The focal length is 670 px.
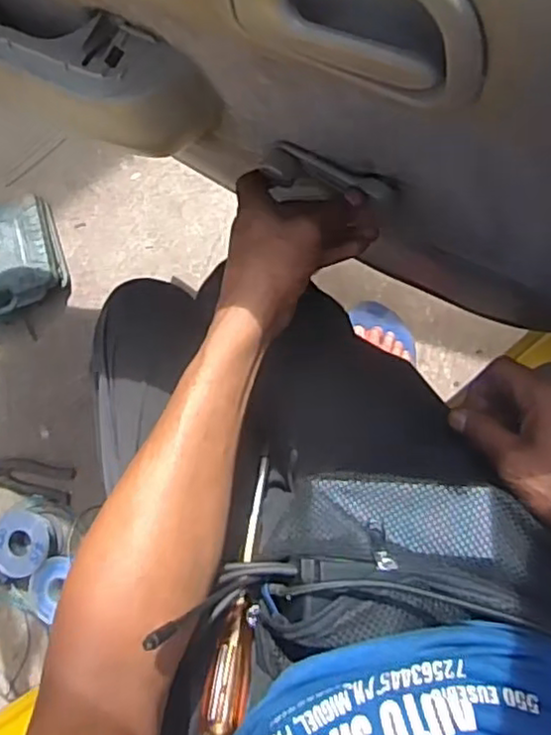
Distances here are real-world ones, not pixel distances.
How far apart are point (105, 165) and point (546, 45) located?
3.266 ft

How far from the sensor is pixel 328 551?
45.8cm

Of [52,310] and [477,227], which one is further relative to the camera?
[52,310]

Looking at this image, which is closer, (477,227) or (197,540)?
(197,540)

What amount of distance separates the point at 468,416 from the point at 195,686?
0.27 metres

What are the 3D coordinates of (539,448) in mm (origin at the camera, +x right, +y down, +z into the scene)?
(170, 51, 457)

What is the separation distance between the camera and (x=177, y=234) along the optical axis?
1107mm

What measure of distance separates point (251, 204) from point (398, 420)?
39.1 centimetres

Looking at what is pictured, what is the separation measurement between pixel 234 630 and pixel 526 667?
7.62 inches

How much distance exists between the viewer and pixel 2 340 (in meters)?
1.12

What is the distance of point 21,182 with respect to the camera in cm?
113.9

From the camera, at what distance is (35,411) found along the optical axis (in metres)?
1.10

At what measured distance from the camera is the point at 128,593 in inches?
14.92

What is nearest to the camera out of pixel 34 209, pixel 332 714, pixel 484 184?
pixel 332 714

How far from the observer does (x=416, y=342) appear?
1.08 metres

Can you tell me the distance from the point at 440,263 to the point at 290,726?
37.5 centimetres

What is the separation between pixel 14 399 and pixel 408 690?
0.89 meters

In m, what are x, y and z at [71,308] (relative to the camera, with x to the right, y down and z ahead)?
(-0.347, -0.100, 1.118)

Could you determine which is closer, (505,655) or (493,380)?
(505,655)

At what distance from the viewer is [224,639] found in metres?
0.49

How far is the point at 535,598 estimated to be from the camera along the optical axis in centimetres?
46.0

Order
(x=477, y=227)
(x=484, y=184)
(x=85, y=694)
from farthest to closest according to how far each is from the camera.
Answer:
(x=477, y=227) > (x=484, y=184) > (x=85, y=694)

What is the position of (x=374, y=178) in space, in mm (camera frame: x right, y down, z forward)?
(73, -141, 494)
